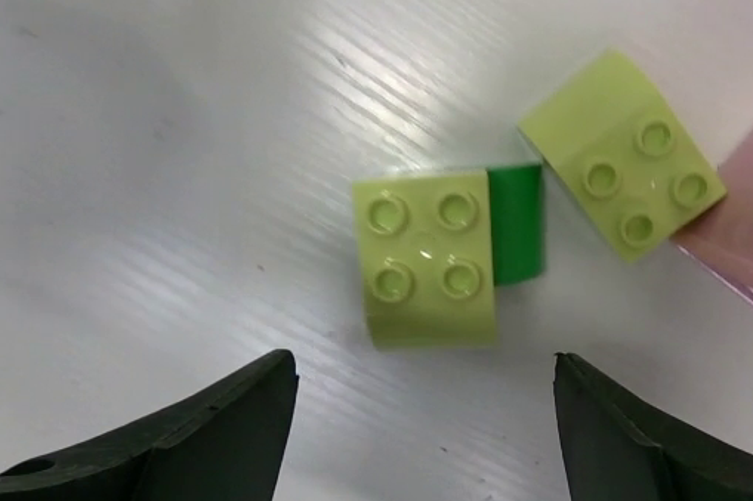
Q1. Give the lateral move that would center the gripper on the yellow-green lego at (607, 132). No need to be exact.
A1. Right: 2 inches

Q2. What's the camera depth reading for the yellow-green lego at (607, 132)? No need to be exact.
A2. Approximately 6 inches

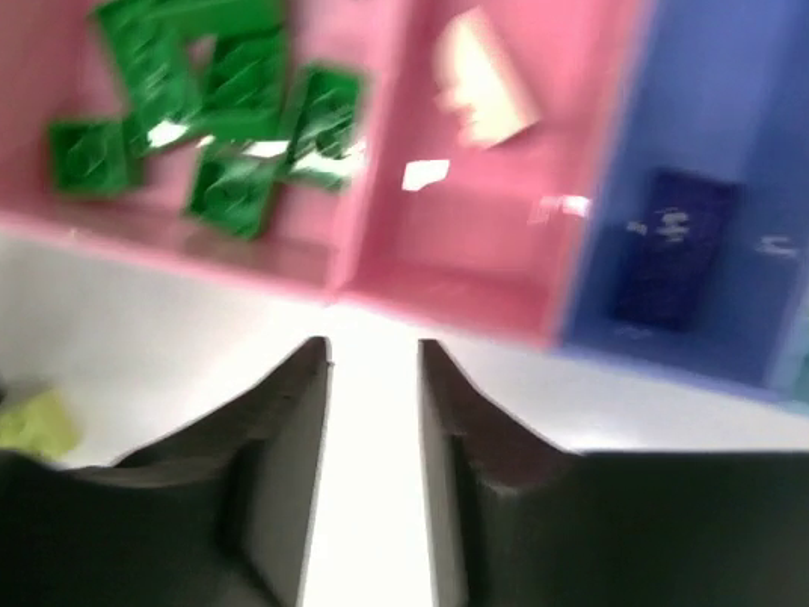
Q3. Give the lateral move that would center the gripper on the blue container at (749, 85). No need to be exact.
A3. Right: 6 inches

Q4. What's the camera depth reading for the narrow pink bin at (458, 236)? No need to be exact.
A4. Approximately 10 inches

